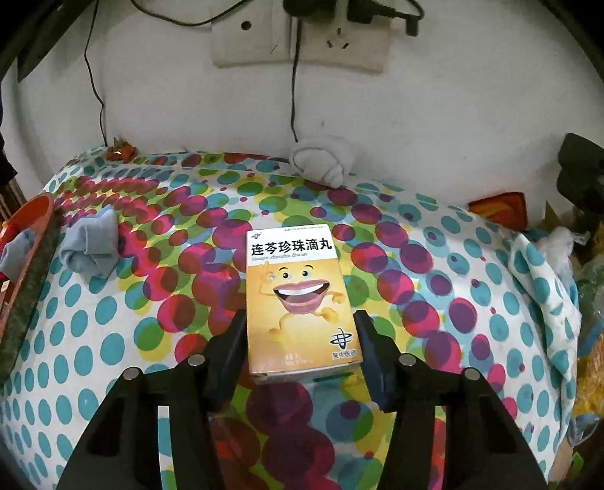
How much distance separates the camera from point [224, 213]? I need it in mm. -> 207
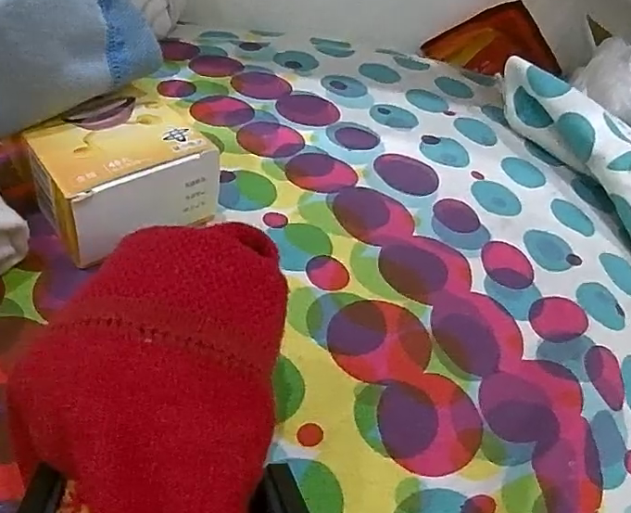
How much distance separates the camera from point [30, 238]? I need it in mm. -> 171
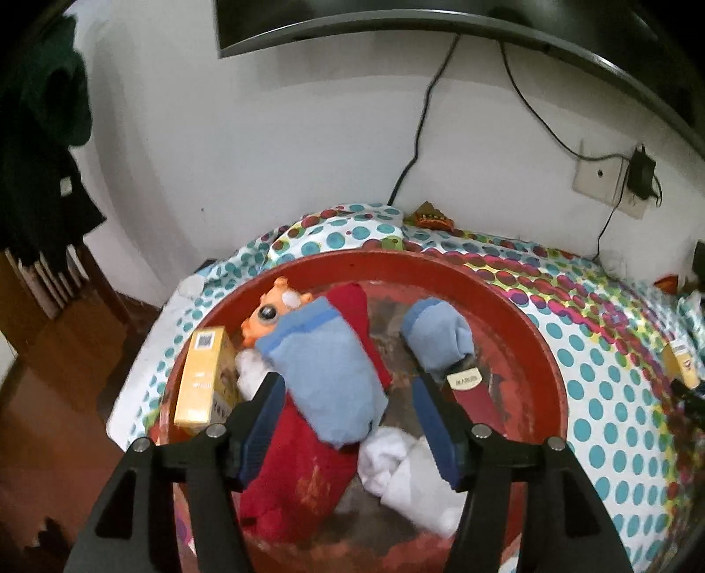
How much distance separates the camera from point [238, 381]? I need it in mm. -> 196
